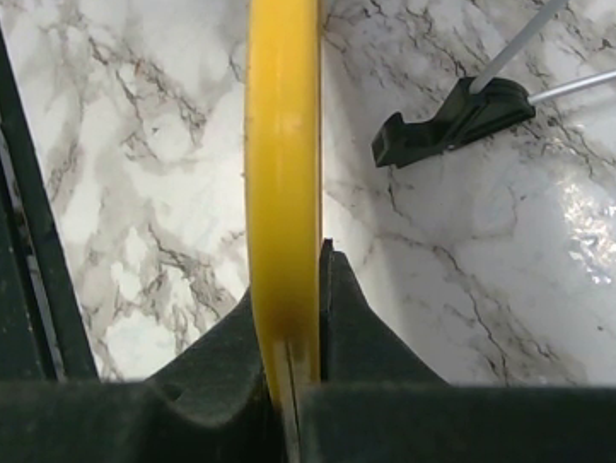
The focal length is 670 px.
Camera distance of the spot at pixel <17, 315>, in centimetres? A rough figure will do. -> 41 centimetres
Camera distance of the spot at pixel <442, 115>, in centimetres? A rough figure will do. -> 29 centimetres
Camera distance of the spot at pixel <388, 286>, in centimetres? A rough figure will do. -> 31 centimetres
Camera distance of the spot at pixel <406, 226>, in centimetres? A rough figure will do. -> 32 centimetres
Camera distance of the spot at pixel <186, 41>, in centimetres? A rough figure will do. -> 41 centimetres
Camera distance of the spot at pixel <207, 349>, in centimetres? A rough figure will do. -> 9 centimetres
